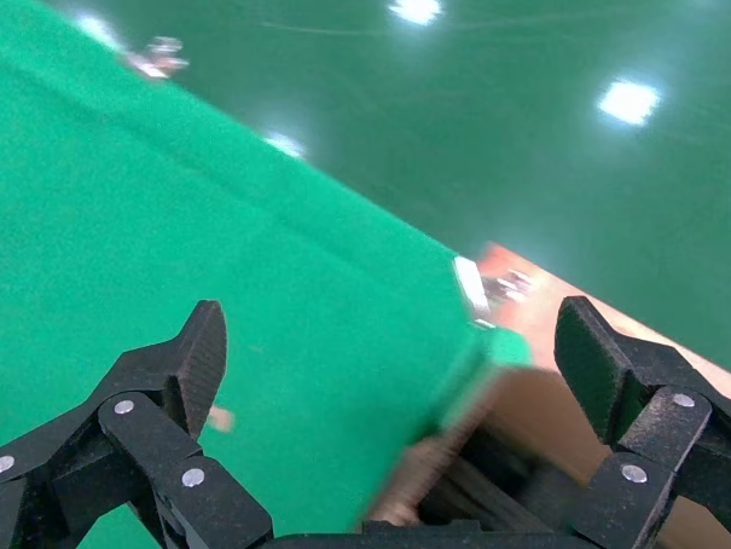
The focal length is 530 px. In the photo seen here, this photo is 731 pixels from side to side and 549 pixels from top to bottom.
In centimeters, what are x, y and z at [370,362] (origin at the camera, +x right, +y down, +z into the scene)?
(0.4, 8.8, 52.5)

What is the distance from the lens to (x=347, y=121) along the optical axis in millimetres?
628

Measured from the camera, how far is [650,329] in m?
0.53

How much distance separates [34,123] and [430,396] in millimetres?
565

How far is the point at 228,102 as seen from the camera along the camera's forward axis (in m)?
0.64

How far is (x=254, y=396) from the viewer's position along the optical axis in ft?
1.70

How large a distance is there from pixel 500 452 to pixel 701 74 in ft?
1.73

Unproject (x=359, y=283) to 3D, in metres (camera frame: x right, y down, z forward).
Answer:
(-0.007, 0.010, 0.550)

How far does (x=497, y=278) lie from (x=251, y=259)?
0.855 feet

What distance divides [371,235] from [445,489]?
10.35 inches

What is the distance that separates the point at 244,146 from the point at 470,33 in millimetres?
318

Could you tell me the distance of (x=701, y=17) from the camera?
682 millimetres

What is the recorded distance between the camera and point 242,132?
0.62 m

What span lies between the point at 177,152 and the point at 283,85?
0.507 feet

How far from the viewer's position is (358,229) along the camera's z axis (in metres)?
0.57

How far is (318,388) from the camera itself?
51.8cm

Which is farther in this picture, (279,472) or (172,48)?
(172,48)

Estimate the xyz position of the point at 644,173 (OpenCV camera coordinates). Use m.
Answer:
(0.313, -0.113, 0.595)

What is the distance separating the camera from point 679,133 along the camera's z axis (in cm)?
61.4
